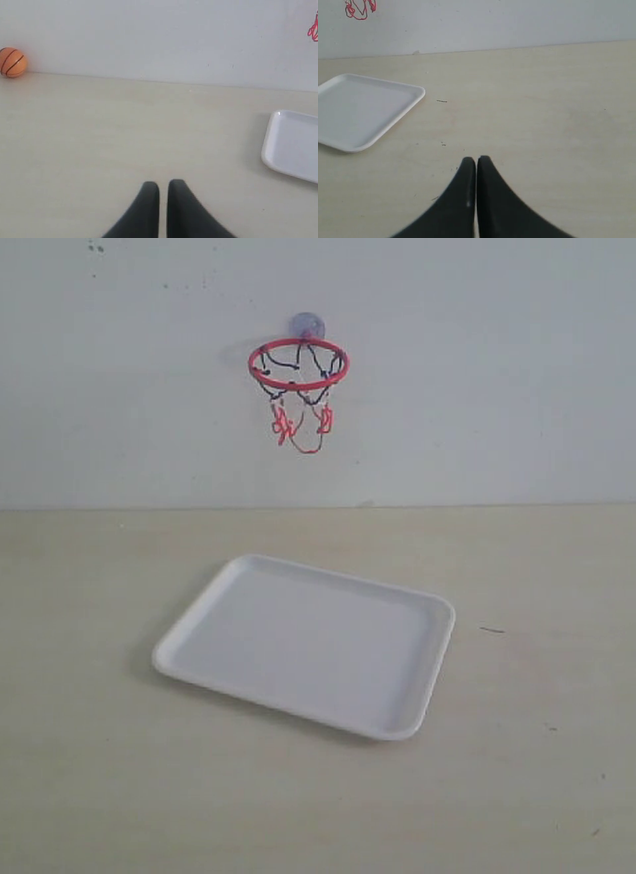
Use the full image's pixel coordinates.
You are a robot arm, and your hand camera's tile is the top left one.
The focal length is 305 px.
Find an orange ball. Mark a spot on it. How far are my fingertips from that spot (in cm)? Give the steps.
Where the fingertips would meet: at (167, 216), depth ≈ 12.0 cm
Orange ball: at (11, 62), depth ≈ 63.7 cm
Forward = object depth − fingertip depth = 63.7 − 12.0 = 51.7 cm
Right of the fingertips ≈ -31.5 cm
Down from the fingertips ≈ -18.2 cm
Distance = √(forward² + right² + down²) = √(51.7² + (-31.5)² + (-18.2)²) = 63.2 cm
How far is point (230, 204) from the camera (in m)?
0.386
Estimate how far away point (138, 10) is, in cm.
61.0
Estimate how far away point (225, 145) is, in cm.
49.4
